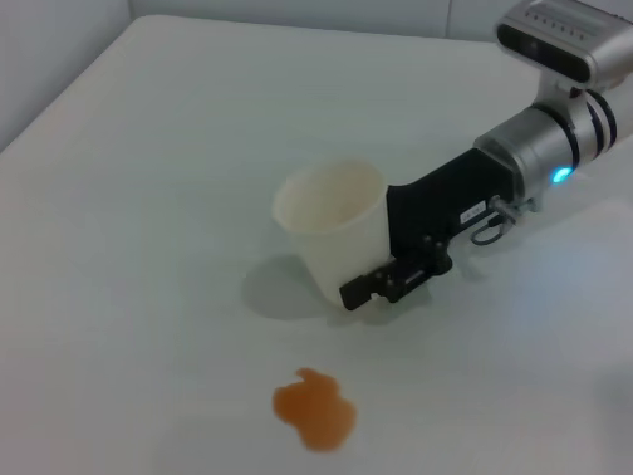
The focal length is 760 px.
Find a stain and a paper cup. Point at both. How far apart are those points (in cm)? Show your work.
Stain: at (309, 405), depth ≈ 46.7 cm
Paper cup: at (329, 206), depth ≈ 51.2 cm
Gap in the image plane ≈ 12.6 cm
Depth gap = 51.2 − 46.7 = 4.5 cm
Straight-line distance = √(gap in the image plane² + depth gap²) = √(12.6² + 4.5²) = 13.4 cm
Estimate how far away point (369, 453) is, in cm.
44.0
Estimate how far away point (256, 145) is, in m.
0.71
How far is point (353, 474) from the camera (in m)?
0.43
